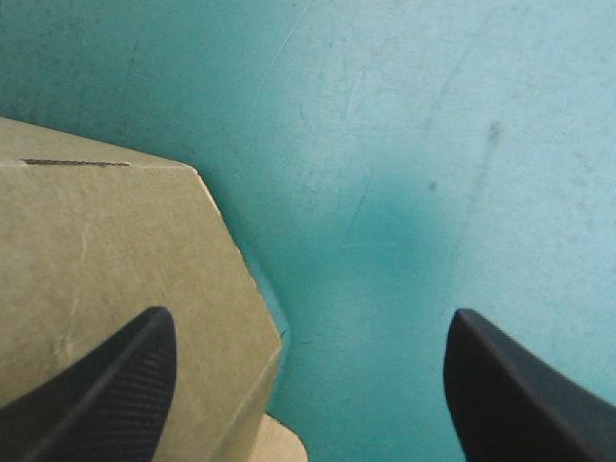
viewer distance to the surface at (328, 83): 10.2 inches
the surface at (409, 427) camera depth: 10.6 inches
shallower of the surface at (146, 414) and the surface at (436, 335): the surface at (146, 414)
the surface at (409, 427) → the surface at (537, 227) length: 4.8 inches
the surface at (47, 64) depth value: 11.1 inches
the surface at (146, 414) → the surface at (328, 83) length: 7.7 inches
